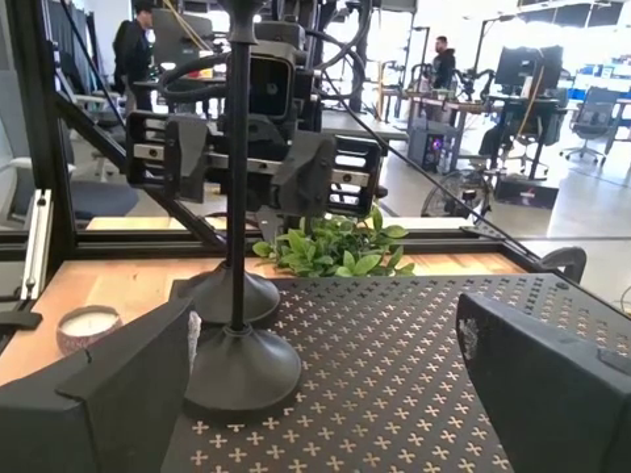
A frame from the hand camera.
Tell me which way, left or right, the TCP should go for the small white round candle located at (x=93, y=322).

left

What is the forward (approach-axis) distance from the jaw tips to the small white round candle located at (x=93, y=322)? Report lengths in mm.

286 mm

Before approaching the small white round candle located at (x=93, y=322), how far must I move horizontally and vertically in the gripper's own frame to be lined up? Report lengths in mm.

left: 216 mm; down: 184 mm

